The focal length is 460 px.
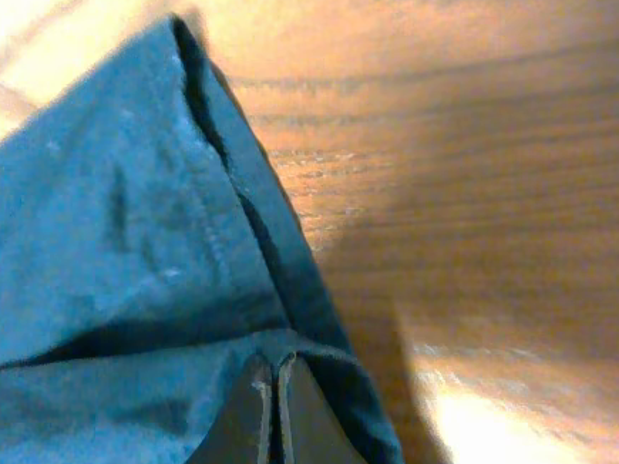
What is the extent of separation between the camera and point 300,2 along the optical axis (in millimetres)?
158

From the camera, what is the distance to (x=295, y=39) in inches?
6.20

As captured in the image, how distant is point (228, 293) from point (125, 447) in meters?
0.068

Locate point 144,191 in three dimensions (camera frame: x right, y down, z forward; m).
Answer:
(-0.060, -0.015, 0.164)

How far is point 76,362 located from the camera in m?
0.169

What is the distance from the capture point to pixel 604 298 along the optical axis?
0.123 m

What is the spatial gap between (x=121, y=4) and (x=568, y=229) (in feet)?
0.603

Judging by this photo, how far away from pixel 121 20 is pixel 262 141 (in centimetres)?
8.8

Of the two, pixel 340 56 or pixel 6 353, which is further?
pixel 6 353

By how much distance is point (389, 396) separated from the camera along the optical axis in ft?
0.449

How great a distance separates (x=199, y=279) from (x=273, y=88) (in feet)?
0.230

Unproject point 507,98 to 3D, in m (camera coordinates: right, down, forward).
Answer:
(0.056, -0.038, 0.134)

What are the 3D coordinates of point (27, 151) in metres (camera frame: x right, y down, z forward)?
(-0.120, -0.034, 0.186)

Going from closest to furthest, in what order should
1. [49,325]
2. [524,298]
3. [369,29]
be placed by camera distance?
[524,298] < [369,29] < [49,325]

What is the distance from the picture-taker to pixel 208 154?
0.158 m

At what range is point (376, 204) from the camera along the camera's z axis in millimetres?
143

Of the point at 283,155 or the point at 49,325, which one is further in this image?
the point at 49,325

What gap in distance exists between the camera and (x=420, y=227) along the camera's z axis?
5.46 inches

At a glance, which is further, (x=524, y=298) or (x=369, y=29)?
(x=369, y=29)

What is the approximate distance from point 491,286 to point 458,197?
0.087ft

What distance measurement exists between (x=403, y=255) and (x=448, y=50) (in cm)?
6.3

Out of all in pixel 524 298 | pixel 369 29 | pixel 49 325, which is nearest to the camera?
pixel 524 298

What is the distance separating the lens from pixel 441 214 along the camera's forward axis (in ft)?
0.450
